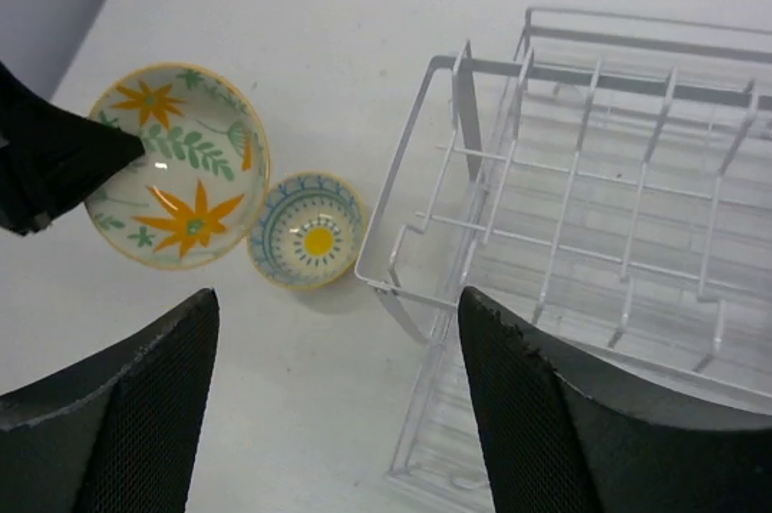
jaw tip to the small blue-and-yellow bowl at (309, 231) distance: 17.6in
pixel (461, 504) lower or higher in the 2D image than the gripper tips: lower
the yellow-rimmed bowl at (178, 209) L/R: left
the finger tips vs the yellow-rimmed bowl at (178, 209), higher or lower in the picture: lower
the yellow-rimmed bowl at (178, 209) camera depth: 14.3in
